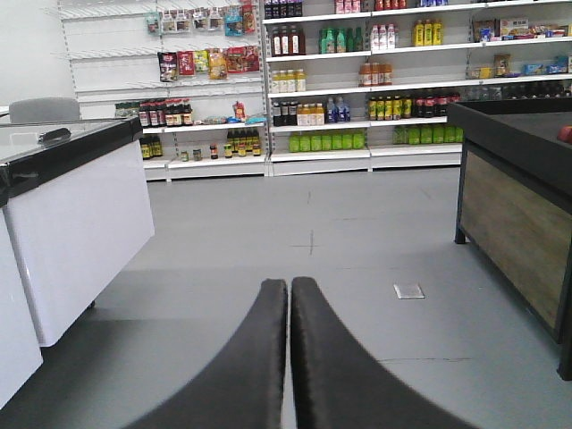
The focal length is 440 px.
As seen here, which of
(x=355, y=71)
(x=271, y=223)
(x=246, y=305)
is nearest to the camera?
(x=246, y=305)

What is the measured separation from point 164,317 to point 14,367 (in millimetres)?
862

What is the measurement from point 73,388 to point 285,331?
1704mm

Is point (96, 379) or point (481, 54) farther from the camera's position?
point (481, 54)

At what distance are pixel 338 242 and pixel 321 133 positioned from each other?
1762mm

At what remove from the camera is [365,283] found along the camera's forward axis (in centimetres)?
205.4

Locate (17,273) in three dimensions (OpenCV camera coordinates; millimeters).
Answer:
(-646, 177, 1078)

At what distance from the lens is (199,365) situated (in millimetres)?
1589

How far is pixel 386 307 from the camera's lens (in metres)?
1.86

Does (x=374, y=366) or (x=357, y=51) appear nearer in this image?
(x=374, y=366)

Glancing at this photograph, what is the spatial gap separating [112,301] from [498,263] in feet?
5.64

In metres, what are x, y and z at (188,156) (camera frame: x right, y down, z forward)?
(-0.899, -0.408, 4.117)

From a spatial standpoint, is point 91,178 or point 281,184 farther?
point 281,184

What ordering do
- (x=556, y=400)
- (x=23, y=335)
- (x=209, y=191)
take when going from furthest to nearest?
(x=209, y=191), (x=556, y=400), (x=23, y=335)

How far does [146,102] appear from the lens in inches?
161.08

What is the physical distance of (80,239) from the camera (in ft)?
4.48

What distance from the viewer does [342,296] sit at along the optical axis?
196.6cm

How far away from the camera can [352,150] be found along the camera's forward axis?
402.1 cm

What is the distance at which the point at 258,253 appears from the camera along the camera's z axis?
2.44m

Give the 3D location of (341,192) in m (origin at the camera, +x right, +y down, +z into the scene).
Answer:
(0.438, -0.062, 3.379)

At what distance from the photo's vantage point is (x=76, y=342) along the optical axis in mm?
1768

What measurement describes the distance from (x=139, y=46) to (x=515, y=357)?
12.629 feet

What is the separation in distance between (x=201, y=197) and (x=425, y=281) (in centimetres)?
199.4
